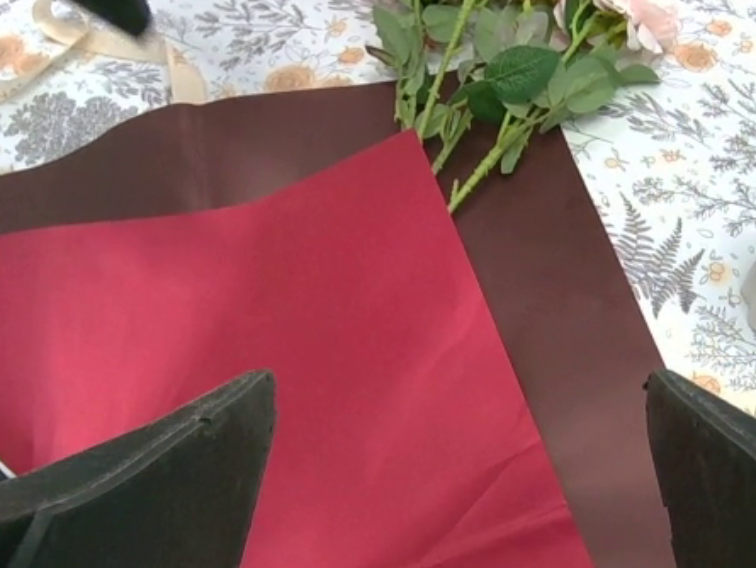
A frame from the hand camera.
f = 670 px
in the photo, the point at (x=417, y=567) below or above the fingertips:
below
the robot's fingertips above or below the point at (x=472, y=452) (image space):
above
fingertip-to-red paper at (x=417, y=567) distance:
22.6 centimetres
